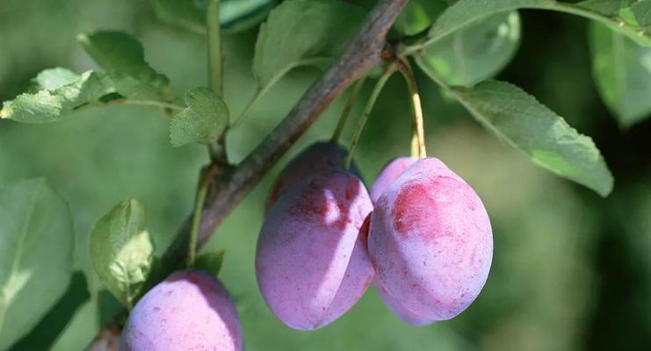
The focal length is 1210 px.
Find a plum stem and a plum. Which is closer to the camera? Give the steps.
Plum stem: pixel (368, 112), depth ≈ 38.3 cm
Plum: pixel (430, 244), depth ≈ 33.7 cm
Comparison: 33.7 < 38.3
Answer: plum
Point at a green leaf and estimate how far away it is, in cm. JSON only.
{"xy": [536, 133], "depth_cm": 38.4}
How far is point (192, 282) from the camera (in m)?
0.37
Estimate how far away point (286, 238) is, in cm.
35.7
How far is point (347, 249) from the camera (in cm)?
35.6
